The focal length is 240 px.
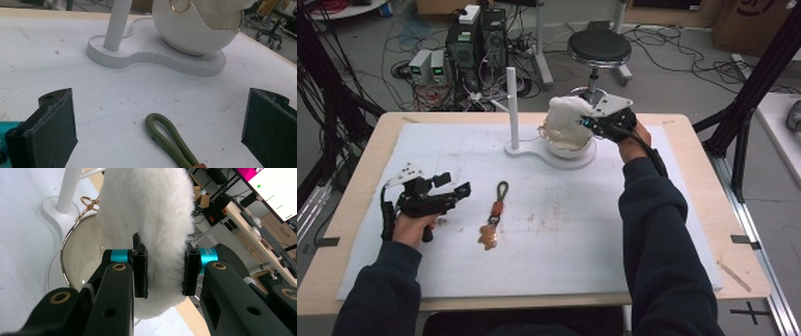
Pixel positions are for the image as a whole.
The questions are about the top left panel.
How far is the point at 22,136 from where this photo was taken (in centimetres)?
6.3

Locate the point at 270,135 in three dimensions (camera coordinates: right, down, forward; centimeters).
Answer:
(4.5, 1.9, 8.8)

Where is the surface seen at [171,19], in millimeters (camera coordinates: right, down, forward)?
(30, -88, 335)

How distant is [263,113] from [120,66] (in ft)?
0.723

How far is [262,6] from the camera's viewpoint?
3.820 m

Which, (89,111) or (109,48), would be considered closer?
(89,111)

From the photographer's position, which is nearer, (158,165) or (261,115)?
(261,115)

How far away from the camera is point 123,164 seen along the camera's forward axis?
0.180 m

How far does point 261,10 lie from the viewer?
3843mm

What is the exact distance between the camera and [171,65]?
342 mm

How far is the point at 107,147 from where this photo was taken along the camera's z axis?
0.188 metres

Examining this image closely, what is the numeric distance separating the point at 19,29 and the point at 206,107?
249mm

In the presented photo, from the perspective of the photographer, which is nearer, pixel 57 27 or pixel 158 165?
pixel 158 165

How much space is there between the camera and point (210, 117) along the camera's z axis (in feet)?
0.908

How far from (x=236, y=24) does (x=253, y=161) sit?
0.686 feet

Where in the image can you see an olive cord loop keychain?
(181, 159)

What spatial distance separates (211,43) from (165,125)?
164 mm

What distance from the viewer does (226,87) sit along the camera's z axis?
0.357m
